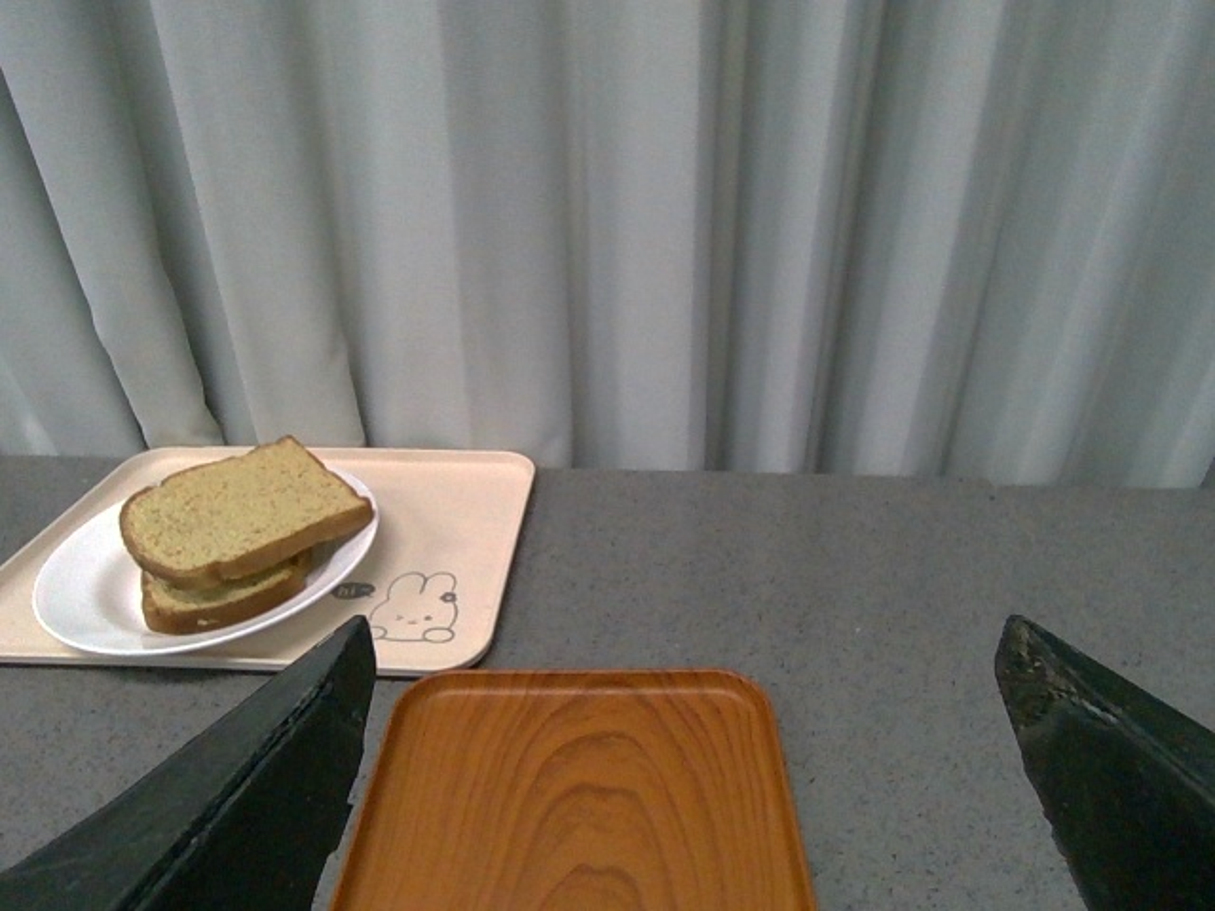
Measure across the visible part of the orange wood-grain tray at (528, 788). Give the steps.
Real size ≈ 21.9 cm
Opposite edges: (367, 790), (788, 790)
Apparent size = 788 - 367 = 421 px
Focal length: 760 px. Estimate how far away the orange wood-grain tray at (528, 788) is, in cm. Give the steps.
Distance = focal length · real size / apparent size = 760 · 21.9 / 421 = 39.5 cm
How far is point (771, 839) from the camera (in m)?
0.371
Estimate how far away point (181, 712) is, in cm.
44.7
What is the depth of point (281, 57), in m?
0.517
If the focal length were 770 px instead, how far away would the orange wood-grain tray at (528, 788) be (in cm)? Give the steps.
Distance = focal length · real size / apparent size = 770 · 21.9 / 421 = 40.1 cm
